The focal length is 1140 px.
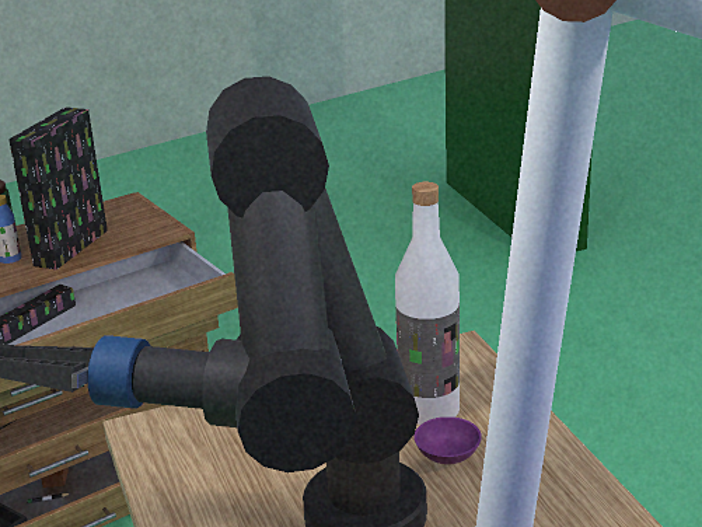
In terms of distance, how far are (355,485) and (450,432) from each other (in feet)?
0.700

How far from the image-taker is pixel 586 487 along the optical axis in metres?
1.275

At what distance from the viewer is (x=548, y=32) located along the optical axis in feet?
2.279

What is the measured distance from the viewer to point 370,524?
1186 millimetres

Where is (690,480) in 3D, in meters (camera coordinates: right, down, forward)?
(0.727, 0.464, 2.420)

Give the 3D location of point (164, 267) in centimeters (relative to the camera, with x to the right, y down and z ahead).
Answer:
(-41.4, 0.8, 256.6)

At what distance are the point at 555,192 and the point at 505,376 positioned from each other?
15.2 cm

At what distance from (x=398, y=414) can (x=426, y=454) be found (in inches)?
7.77

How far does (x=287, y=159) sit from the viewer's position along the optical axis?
0.990 metres

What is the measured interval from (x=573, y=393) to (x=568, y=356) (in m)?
0.165

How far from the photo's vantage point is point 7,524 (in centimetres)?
238.8

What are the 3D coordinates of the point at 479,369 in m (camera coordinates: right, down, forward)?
(0.170, 0.140, 1.502)

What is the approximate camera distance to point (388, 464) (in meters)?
1.183

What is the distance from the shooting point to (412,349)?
1352 millimetres

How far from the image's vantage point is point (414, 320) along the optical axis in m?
1.333

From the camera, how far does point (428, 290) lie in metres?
1.310
